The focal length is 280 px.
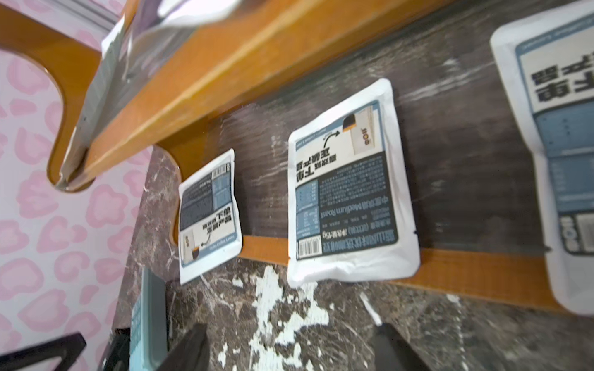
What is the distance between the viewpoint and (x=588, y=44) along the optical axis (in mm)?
114

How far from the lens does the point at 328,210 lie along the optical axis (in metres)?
0.196

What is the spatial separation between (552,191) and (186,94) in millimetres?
132

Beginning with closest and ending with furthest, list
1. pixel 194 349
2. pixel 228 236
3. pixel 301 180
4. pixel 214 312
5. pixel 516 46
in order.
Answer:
pixel 194 349 < pixel 516 46 < pixel 301 180 < pixel 228 236 < pixel 214 312

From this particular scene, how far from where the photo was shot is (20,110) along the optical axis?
517 mm

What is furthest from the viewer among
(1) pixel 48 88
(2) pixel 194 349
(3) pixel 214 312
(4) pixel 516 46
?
(1) pixel 48 88

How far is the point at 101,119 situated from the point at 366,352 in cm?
22.6

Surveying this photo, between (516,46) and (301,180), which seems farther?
(301,180)

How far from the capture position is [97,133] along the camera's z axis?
0.174m

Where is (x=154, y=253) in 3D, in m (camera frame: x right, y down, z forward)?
(-0.252, 0.111, 0.486)

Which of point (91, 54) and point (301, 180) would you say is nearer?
point (301, 180)

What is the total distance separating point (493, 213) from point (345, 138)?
0.099m

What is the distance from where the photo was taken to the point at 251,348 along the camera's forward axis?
26.3cm

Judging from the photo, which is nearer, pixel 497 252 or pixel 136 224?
pixel 497 252

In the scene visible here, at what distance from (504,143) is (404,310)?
0.108m

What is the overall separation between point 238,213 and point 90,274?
50.7 cm

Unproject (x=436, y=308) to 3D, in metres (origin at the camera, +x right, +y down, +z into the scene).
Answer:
(0.081, 0.067, 0.165)

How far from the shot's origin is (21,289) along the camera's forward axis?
0.508 m

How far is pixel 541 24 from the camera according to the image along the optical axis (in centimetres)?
12.8

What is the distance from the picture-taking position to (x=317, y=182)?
21.0 cm

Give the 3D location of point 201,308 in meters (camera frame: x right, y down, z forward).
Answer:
(-0.118, 0.141, 0.340)

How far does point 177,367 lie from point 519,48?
0.181m

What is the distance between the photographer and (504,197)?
0.152 m
